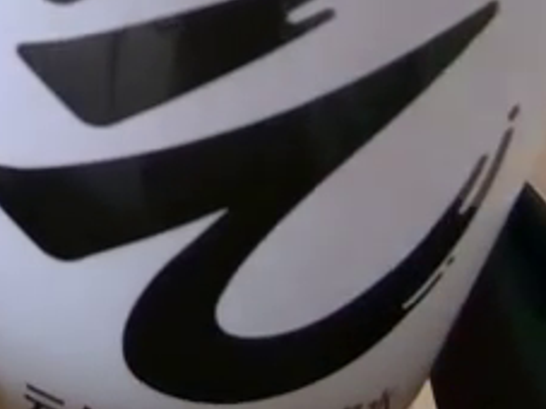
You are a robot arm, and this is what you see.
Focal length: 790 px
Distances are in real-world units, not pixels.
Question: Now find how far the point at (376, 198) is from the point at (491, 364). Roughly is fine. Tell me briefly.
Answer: Somewhere around 3 cm.

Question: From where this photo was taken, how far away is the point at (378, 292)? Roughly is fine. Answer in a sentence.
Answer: The camera is 8 cm from the point at (378, 292).

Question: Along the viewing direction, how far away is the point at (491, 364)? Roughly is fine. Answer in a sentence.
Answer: I'd estimate 9 cm.

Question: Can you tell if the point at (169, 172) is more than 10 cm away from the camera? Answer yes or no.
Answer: No

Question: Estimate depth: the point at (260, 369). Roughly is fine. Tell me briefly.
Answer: Around 8 cm.

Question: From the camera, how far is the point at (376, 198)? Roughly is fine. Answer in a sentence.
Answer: The point at (376, 198) sits about 7 cm away.

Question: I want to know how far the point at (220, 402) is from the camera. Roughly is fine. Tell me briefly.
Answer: Roughly 8 cm.

